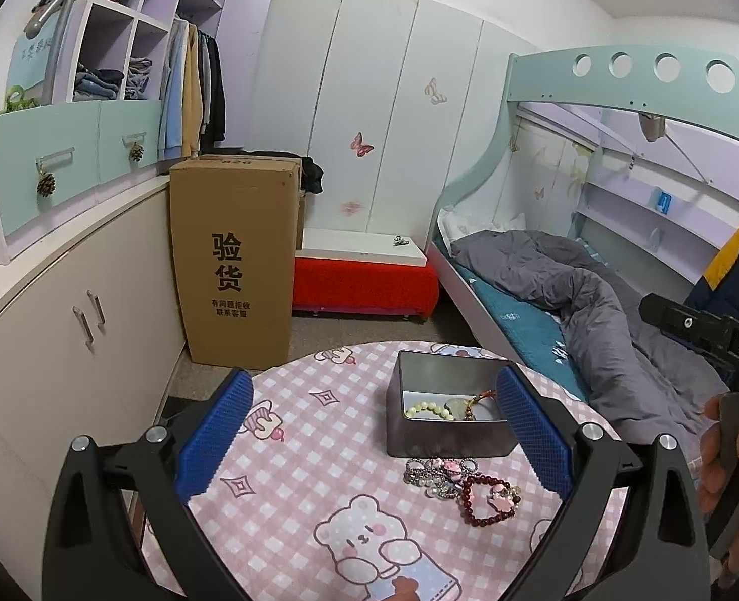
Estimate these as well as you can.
Is the spot at pixel 415,60 more than 0.62 m from where the picture was taken? Yes
Please determine how far apart the spot at pixel 205,338 and the spot at pixel 579,183 are. Give it in m. 2.51
From where this photo was taken, how far away is the spot at pixel 511,344 in m? 1.03
Which one is closer up, the spot at pixel 516,184 or the spot at pixel 202,122? spot at pixel 202,122
